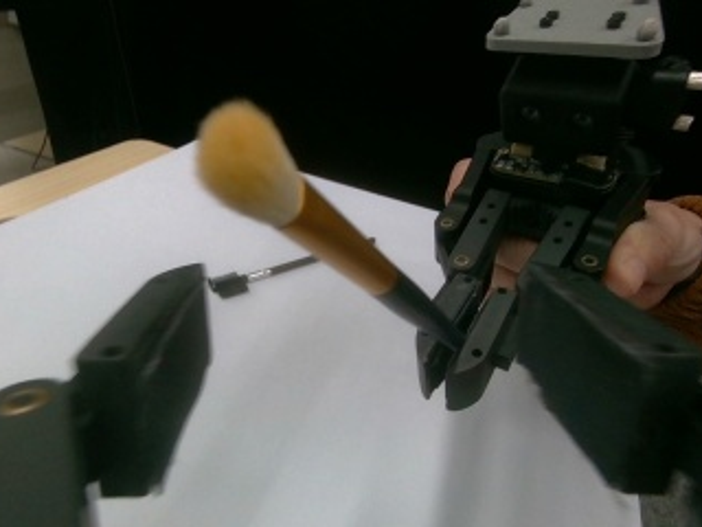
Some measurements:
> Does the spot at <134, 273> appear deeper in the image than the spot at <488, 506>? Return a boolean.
true
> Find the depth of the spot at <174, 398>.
roughly 0.074 meters
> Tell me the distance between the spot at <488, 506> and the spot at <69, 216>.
roughly 0.398 meters
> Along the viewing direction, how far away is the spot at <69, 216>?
roughly 0.409 meters
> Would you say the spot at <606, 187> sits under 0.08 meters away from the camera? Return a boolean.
false
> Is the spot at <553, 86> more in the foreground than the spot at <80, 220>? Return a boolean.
true
